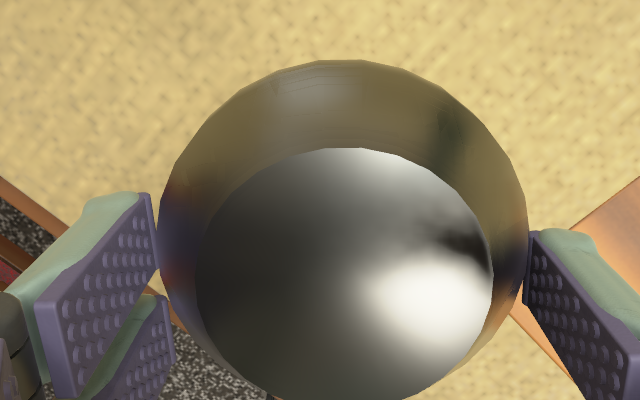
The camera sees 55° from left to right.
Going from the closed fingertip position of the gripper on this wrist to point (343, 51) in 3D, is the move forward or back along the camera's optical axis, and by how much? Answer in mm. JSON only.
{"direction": "forward", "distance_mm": 131}

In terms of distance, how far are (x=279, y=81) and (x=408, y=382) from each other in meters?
0.069

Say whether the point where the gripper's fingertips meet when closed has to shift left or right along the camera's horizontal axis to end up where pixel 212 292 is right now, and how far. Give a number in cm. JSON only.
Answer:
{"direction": "left", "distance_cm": 2.7}

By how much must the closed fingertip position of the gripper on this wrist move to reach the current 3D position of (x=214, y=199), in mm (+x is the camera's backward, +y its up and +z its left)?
(12, 22, 26)

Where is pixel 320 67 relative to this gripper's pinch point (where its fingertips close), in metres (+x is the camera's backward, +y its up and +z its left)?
(0.006, 0.049, 0.005)

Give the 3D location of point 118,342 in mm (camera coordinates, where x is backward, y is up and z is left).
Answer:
(-126, -29, 41)

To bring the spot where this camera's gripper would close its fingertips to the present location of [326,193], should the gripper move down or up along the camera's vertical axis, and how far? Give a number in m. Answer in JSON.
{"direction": "up", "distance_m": 0.023}

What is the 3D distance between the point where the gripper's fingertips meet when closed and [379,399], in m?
0.023

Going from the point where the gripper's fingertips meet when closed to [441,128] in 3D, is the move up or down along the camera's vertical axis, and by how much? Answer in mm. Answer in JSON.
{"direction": "up", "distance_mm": 36}

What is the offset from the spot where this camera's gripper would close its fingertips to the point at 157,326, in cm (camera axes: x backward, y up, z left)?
(-0.6, -0.7, 4.1)

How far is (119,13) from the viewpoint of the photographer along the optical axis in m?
0.258

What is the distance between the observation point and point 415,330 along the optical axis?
0.123 m

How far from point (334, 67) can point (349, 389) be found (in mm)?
68

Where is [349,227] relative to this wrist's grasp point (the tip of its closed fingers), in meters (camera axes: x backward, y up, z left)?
(0.016, 0.016, 0.000)

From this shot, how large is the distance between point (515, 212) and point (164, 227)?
0.075m

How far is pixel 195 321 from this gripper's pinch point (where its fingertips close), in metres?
0.032

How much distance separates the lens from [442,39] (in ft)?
0.853

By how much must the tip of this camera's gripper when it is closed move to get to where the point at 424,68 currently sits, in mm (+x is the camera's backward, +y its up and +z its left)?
(-134, 78, -40)

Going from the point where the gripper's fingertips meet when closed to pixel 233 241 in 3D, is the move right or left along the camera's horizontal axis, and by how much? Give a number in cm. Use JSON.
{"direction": "left", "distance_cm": 2.2}

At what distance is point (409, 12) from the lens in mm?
256
